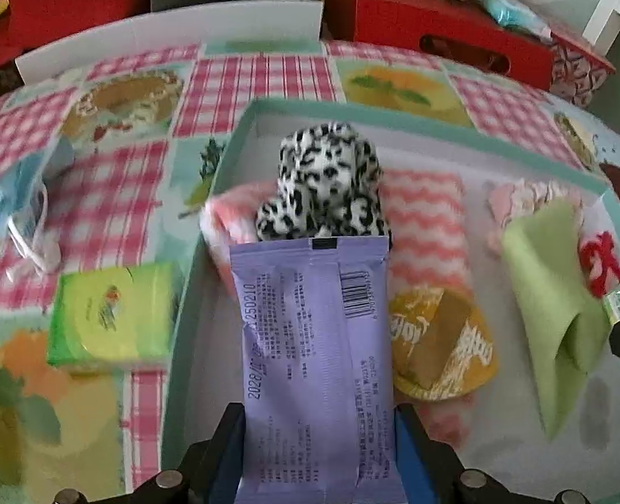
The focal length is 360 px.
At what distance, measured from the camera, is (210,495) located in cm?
6.6

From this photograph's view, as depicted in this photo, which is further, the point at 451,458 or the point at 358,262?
the point at 358,262

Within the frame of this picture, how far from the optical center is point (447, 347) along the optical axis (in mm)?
124

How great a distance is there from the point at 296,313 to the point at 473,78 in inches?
13.82

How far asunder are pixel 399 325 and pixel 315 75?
0.243 m

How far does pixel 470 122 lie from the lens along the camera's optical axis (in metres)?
0.276

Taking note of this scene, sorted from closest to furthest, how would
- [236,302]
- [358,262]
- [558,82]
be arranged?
[358,262]
[236,302]
[558,82]

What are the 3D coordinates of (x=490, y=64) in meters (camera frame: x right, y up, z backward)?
(0.256, 0.292, -0.422)

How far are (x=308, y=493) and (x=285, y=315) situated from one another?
6.1 cm

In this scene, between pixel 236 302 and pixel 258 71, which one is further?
pixel 258 71

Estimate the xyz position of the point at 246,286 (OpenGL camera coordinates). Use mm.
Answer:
(-23, -12, -128)

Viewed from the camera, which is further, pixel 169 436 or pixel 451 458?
pixel 169 436

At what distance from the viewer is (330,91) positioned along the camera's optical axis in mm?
272

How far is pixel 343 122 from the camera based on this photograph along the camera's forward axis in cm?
22.1

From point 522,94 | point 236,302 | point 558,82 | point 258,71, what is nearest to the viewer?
point 236,302

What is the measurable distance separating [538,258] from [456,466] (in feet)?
0.374

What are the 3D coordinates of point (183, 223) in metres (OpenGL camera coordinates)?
(-0.070, 0.018, -0.189)

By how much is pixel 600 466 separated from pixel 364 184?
0.675 feet

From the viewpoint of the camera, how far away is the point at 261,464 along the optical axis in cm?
9.6

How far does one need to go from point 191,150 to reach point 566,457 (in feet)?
0.958

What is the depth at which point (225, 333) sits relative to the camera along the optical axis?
0.495 feet

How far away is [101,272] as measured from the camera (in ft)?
0.470

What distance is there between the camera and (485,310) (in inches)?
6.65
